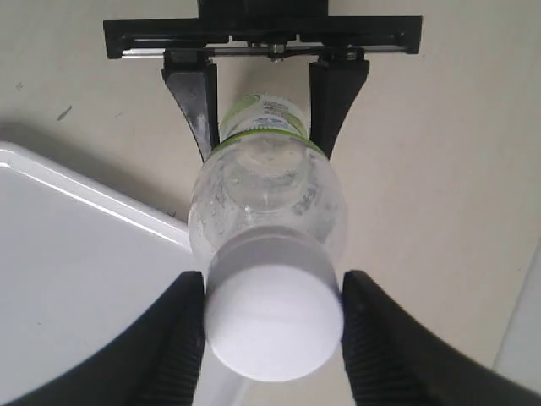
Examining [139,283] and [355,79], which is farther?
[139,283]

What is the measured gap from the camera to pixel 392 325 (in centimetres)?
8.5

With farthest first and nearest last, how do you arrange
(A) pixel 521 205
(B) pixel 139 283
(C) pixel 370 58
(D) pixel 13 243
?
(A) pixel 521 205, (C) pixel 370 58, (B) pixel 139 283, (D) pixel 13 243

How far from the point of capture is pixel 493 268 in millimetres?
455

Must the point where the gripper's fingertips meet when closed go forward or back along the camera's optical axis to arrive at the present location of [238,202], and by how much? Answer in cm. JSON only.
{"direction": "forward", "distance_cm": 3.2}

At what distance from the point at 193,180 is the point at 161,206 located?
32 mm

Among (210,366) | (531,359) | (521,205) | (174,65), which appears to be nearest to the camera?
(210,366)

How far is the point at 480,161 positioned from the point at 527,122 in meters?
0.079

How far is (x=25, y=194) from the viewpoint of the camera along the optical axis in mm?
286

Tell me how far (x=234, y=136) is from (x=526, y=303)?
0.417 metres

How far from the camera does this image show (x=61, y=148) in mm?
294

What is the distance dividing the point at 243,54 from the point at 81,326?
224 millimetres

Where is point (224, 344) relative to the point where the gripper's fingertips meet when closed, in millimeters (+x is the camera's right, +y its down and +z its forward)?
(-10, -4, -41)

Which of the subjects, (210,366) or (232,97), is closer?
(210,366)

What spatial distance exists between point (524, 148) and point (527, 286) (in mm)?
150

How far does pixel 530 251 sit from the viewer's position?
1.547 ft

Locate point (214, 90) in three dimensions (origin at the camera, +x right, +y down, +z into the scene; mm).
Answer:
(-30, -52, 226)

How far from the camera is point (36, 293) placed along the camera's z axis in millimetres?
292

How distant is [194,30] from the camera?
0.206 metres

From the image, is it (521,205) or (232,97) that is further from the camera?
(521,205)

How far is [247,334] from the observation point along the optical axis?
0.083 m

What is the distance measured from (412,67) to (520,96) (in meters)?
0.145

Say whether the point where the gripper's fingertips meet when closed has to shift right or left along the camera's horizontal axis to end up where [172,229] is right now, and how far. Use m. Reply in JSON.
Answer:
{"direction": "left", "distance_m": 0.076}

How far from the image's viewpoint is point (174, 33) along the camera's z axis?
0.209 m

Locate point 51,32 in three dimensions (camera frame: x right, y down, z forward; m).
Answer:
(-0.149, -0.106, 0.289)

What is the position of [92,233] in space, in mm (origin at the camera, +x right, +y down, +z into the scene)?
(-127, 33, 303)

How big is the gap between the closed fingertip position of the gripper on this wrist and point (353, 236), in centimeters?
27.8
